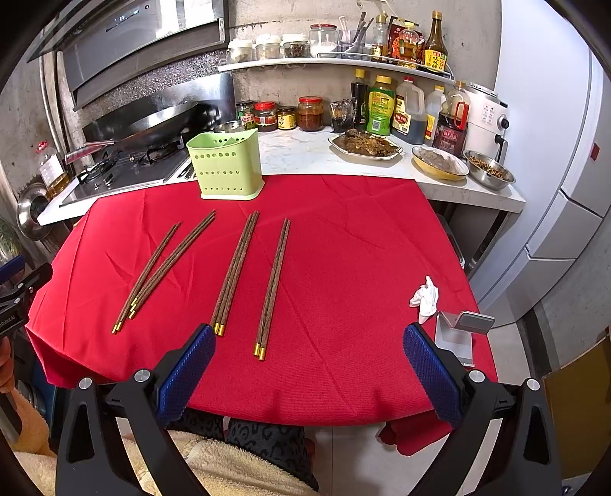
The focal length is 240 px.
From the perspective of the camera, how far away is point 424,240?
1.307 ft

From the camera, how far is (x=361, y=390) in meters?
0.240

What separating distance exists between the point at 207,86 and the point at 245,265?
0.823 meters

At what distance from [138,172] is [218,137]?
0.432m

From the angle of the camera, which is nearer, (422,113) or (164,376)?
(164,376)

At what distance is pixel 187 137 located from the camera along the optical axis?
71.2cm

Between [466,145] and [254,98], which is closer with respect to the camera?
[466,145]

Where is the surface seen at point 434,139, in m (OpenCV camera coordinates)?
(0.448, -0.435, 0.671)

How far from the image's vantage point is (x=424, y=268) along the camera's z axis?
356mm

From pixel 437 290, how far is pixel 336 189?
30.1 cm

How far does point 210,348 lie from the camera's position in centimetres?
10.3

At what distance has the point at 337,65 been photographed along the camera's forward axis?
0.636 m

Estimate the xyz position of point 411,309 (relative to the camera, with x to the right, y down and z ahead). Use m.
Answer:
(0.148, 0.069, 0.309)

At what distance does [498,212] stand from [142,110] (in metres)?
1.556

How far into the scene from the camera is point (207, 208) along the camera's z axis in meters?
0.464

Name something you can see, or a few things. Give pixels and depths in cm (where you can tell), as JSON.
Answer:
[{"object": "small metal stand", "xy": [460, 330]}, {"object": "crumpled white tissue", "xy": [425, 296], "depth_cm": 29.0}]

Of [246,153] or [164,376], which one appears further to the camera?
[246,153]

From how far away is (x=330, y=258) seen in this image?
372 millimetres
